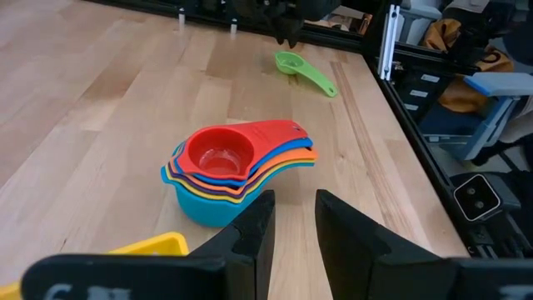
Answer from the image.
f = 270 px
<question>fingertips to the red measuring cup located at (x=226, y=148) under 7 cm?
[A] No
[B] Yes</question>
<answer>A</answer>
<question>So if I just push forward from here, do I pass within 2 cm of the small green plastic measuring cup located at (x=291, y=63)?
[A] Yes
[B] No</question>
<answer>B</answer>
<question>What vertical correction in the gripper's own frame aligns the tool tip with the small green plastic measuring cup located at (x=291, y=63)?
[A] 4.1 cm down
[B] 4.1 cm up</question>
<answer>B</answer>
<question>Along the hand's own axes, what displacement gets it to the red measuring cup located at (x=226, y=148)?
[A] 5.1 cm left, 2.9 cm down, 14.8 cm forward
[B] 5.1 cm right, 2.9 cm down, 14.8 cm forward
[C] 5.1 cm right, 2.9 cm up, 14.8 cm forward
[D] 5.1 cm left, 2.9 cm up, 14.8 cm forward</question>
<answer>A</answer>
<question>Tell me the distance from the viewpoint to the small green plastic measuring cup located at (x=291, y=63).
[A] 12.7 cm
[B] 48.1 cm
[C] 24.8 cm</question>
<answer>B</answer>
